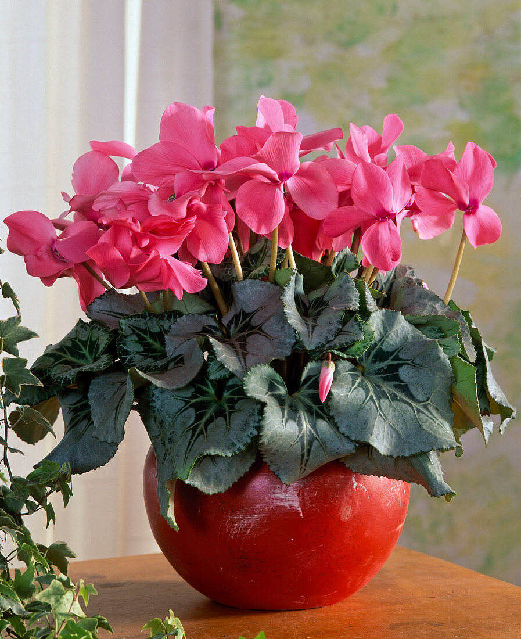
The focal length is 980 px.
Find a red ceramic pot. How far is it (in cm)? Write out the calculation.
Pixel: (281, 536)
Edges: (157, 540), (400, 530)
Apparent size = √((400 - 157)² + (540 - 530)²) = 243 px
Actual size ≈ 16.6 cm
Distance = focal length · actual size / apparent size = 980 · 16.6 / 243 = 66.9 cm
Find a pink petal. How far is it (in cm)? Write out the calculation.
Pixel: (163, 164)
Edges: (132, 169), (194, 157)
Apparent size = √((194 - 132)² + (169 - 157)²) = 63 px
Actual size ≈ 4.2 cm
Distance = focal length · actual size / apparent size = 980 · 4.2 / 63 = 65.3 cm
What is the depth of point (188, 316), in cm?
67.1
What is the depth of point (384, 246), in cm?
65.5
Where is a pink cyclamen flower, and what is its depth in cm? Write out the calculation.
Pixel: (374, 211)
Edges: (367, 261), (394, 160)
Apparent size = √((394 - 367)² + (261 - 160)²) = 105 px
Actual size ≈ 7.0 cm
Distance = focal length · actual size / apparent size = 980 · 7.0 / 105 = 65.3 cm
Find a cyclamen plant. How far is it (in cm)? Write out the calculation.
Pixel: (262, 304)
Edges: (28, 269), (473, 323)
Apparent size = √((473 - 28)² + (323 - 269)²) = 448 px
Actual size ≈ 29.9 cm
Distance = focal length · actual size / apparent size = 980 · 29.9 / 448 = 65.4 cm
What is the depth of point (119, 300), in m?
0.717
